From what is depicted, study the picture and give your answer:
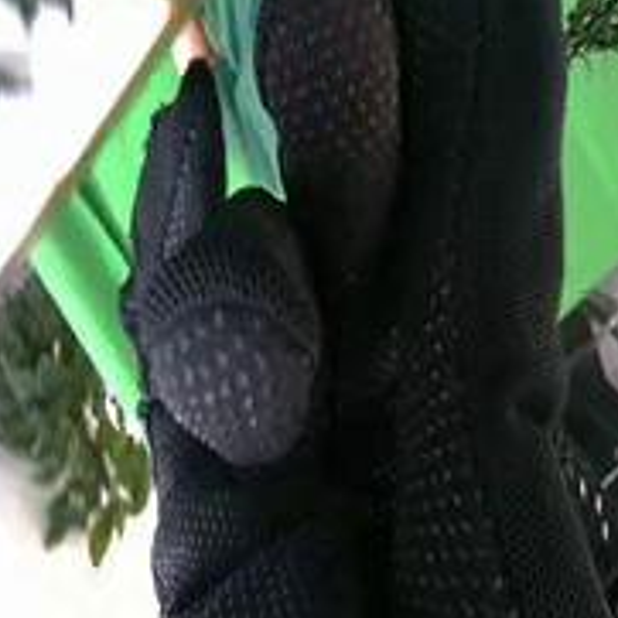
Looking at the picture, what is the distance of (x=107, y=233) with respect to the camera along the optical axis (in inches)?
48.22

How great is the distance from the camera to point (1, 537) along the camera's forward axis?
6.141ft

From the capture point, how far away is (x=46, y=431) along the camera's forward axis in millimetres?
2047

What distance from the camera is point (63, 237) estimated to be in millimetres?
1209

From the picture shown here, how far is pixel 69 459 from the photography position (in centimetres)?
210.9

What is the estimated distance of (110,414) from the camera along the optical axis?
2245 mm

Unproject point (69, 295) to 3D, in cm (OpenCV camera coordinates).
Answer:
(-75.8, -2.5, 123.4)

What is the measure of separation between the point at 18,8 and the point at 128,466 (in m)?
2.320

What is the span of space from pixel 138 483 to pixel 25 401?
61.6 centimetres

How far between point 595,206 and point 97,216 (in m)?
1.618

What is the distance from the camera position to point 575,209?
1241 mm

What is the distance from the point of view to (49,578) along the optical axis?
1995 millimetres

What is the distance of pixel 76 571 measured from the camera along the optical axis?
2078 mm

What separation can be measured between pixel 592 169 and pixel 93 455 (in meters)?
2.433

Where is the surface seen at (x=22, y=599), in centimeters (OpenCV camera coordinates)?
(-139.1, 79.2, 191.2)

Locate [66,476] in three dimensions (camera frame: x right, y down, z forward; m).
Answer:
(-1.306, 0.507, 2.110)
